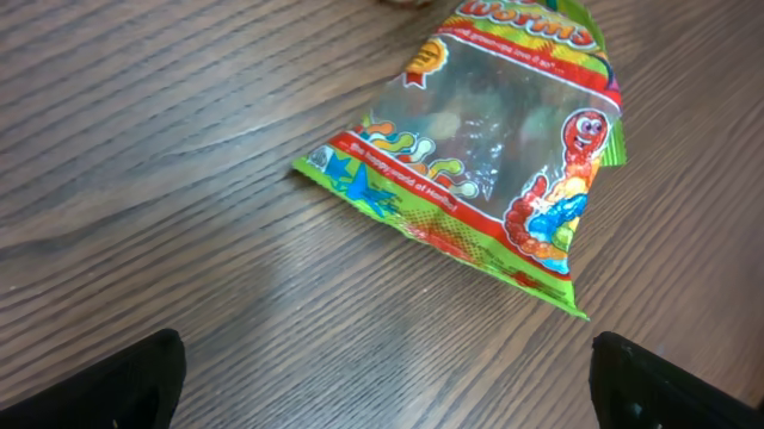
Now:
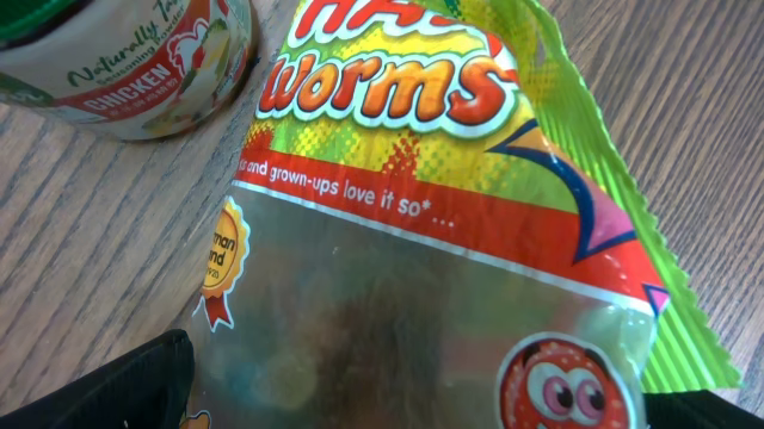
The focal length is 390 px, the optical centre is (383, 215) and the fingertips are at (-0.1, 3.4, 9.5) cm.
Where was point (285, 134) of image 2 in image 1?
[483, 24]
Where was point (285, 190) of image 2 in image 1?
[479, 44]
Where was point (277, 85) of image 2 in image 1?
[475, 7]
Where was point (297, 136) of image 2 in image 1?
[491, 27]
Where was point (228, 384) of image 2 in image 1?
[407, 112]
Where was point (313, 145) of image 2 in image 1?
[500, 32]
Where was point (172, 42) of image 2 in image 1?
out of view
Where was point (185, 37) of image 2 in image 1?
out of view
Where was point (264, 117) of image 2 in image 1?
[464, 16]
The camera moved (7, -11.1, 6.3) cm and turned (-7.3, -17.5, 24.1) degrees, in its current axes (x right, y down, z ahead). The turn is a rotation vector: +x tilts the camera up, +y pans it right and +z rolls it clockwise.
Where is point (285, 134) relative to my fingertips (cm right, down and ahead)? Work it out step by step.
Same point in image 1: (483, 24)
Lens distortion: small
Without the rotation = (483, 24) rotated by (7.3, 17.5, -24.1) degrees = (514, -123)
Shift in y = -123 − 134 = -257 px
Pixels from centre = -123 − 215 = -338 px
Depth = (focal length × move down − pixels from centre × move ahead) ÷ shift = (390 × (-11.1) − (-338) × 6.3) ÷ (-257) = (-4329 − (-2129.4)) ÷ (-257) = -2199.6 ÷ (-257) = 8.6 cm
Right of the camera = (x − centre x) × depth ÷ focal length = (285 − 383) × 8.6 ÷ 390 = -2.2 cm
Down from the camera = (y − centre y) × depth ÷ focal length = (134 − 215) × 8.6 ÷ 390 = -1.8 cm
Offset = (right, down, depth) − fingertips = (-2.2, -1.8, 8.6) − (-0.1, 3.4, 9.5) = (-2.1, -5.2, -0.9) cm
Between the fingers? no
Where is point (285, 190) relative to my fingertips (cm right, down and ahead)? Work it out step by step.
Same point in image 1: (479, 44)
Lens distortion: small
Without the rotation = (479, 44) rotated by (7.3, 17.5, -24.1) degrees = (519, -97)
Shift in y = -97 − 190 = -287 px
Pixels from centre = -97 − 215 = -312 px
Depth = (focal length × move down − pixels from centre × move ahead) ÷ shift = (390 × (-11.1) − (-312) × 6.3) ÷ (-287) = (-4329 − (-1965.6)) ÷ (-287) = -2363.4 ÷ (-287) = 8.2 cm
Right of the camera = (x − centre x) × depth ÷ focal length = (285 − 383) × 8.2 ÷ 390 = -2.1 cm
Down from the camera = (y − centre y) × depth ÷ focal length = (190 − 215) × 8.2 ÷ 390 = -0.5 cm
Offset = (right, down, depth) − fingertips = (-2.1, -0.5, 8.2) − (-0.1, 3.4, 9.5) = (-2.0, -3.9, -1.3) cm
Between the fingers? no
